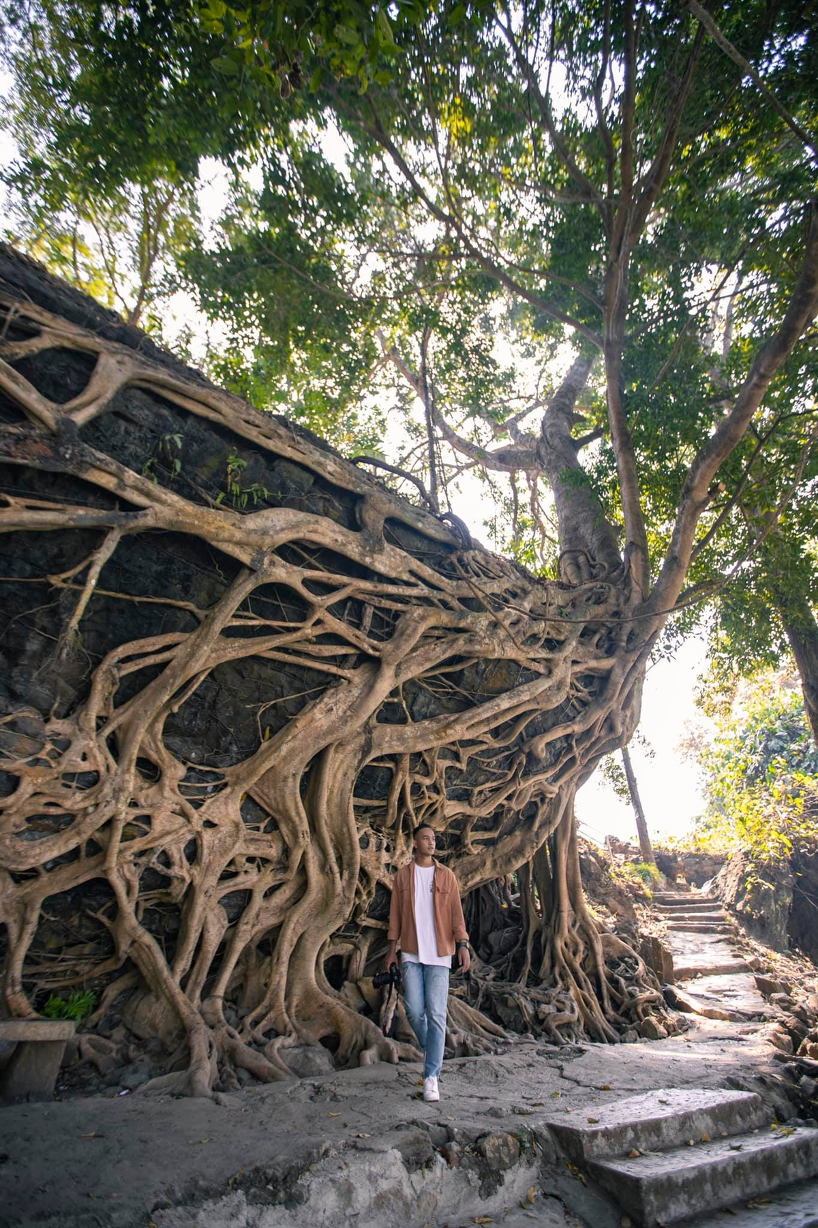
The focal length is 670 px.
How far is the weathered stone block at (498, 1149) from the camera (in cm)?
250.0
